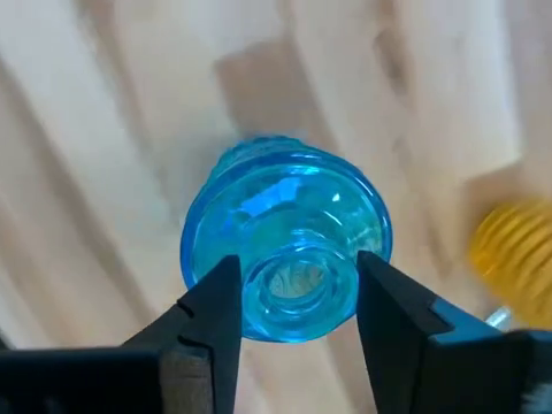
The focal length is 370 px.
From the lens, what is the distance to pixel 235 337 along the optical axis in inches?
3.34

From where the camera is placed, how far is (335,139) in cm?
19.1

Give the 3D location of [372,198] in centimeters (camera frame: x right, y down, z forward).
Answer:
(3.0, -0.3, 11.9)

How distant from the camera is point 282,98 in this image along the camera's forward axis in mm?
182

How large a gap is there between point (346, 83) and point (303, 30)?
0.032 m

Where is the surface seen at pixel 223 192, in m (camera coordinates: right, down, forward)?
(-0.016, -0.004, 0.114)

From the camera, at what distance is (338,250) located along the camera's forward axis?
108mm

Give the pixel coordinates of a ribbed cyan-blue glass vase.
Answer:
[286,265]

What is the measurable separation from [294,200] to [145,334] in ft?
0.207

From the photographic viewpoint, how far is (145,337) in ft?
0.200

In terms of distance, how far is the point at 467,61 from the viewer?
0.593 feet

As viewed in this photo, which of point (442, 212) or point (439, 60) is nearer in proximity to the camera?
point (439, 60)

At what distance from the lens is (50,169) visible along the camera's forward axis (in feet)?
0.617

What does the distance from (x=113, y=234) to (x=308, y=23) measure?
148mm

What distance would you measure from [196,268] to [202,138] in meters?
0.090

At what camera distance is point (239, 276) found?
95mm

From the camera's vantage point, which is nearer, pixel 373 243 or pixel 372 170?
pixel 373 243

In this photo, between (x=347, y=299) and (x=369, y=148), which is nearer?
(x=347, y=299)
